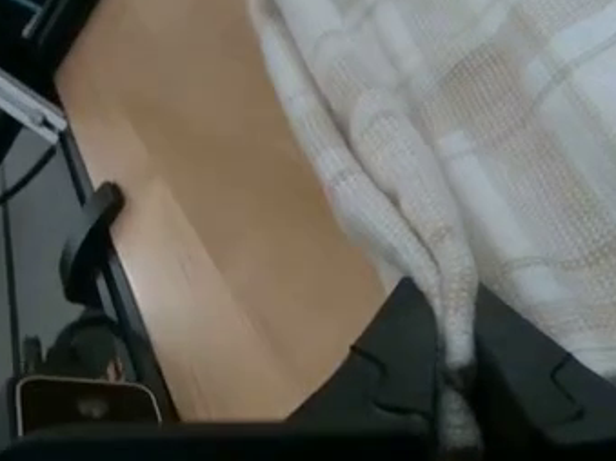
**Question:** Depth of the spot at x=298, y=311 from the viewer?
**Answer:** 6.8 inches.

**Question:** Depth of the spot at x=282, y=117 from the viewer?
**Answer:** 8.3 inches.

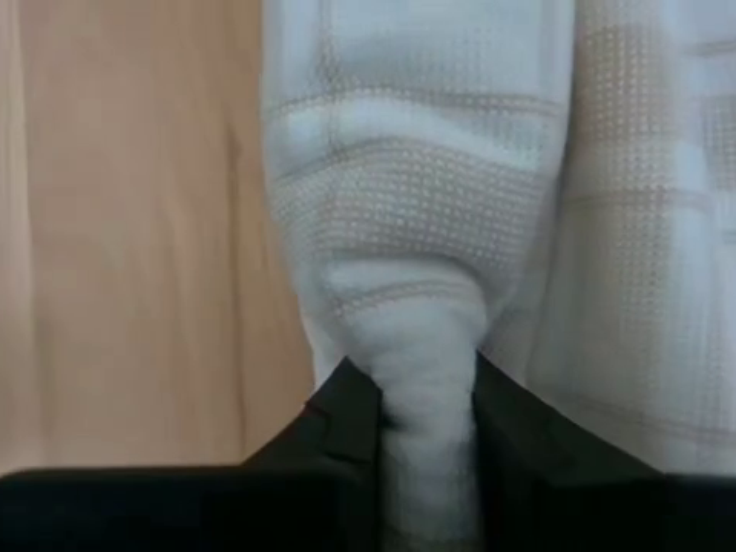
**Question:** Depth of the spot at x=344, y=66 from the viewer?
**Answer:** 3.8 inches.

**Question:** Depth of the spot at x=20, y=230 from the viewer?
**Answer:** 5.5 inches.

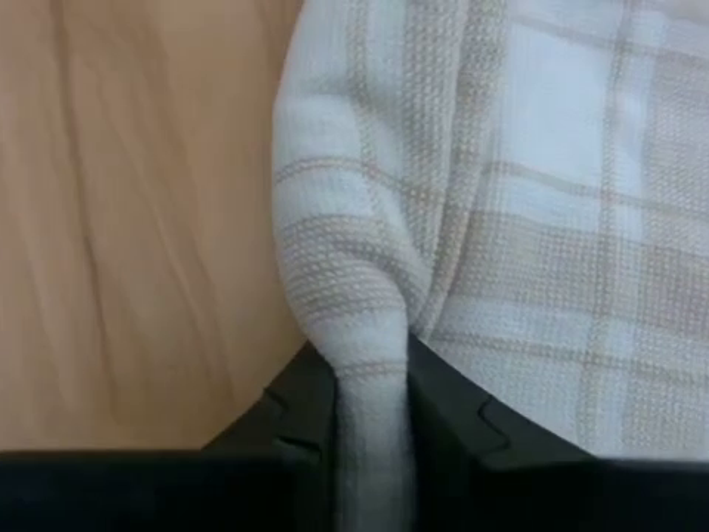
**Question:** Depth of the spot at x=11, y=384 from the viewer?
**Answer:** 3.1 inches.

**Question:** Depth of the spot at x=343, y=504 from the viewer?
**Answer:** 3.1 inches.

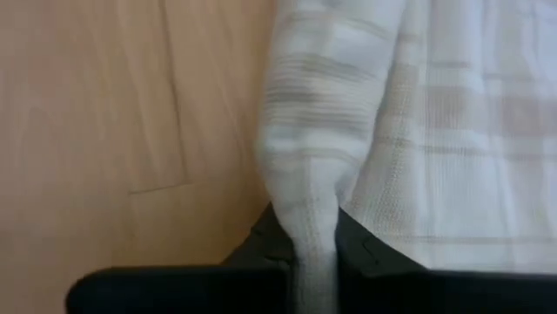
**Question:** Depth of the spot at x=143, y=56 from the viewer?
**Answer:** 4.0 inches.

**Question:** Depth of the spot at x=514, y=153 from the viewer?
**Answer:** 5.1 inches.

